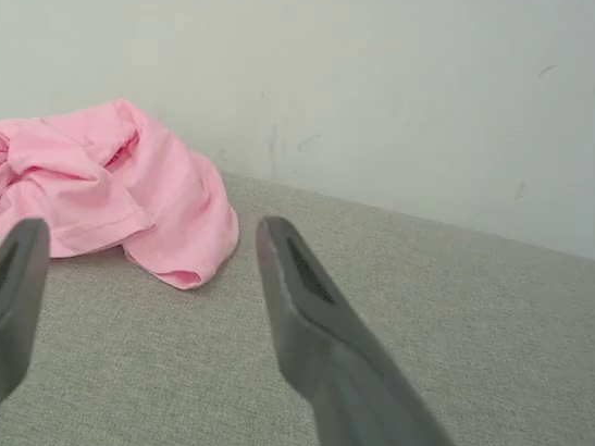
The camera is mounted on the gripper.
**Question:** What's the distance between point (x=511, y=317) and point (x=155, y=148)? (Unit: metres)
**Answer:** 0.263 m

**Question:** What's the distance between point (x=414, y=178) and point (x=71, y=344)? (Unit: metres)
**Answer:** 0.453 m

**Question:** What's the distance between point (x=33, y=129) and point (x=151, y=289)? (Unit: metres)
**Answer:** 0.151 m

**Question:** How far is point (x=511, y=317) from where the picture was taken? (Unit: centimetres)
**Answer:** 39.3 cm

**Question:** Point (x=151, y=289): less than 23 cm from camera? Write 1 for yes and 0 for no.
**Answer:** 0

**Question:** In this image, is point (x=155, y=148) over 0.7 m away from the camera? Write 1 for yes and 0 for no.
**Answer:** 0

